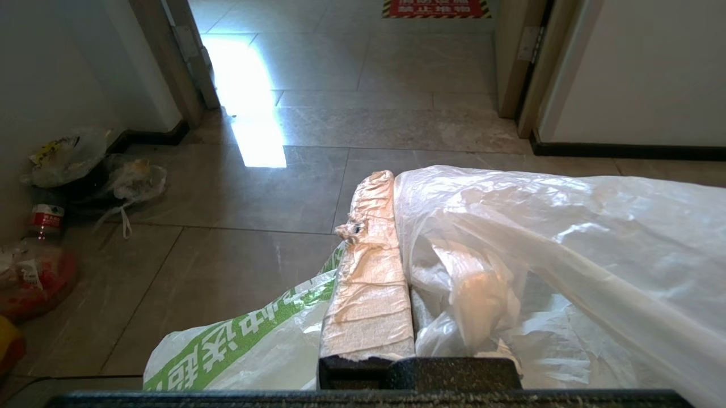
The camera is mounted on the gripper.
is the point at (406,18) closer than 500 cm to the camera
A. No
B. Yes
B
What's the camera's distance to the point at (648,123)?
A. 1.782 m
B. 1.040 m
B
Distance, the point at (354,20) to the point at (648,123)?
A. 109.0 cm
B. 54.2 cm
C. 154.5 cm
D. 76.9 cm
C
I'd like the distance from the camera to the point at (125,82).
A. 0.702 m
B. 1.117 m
B
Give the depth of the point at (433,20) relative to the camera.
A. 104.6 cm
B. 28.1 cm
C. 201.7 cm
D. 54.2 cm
C
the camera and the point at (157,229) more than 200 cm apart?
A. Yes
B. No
B
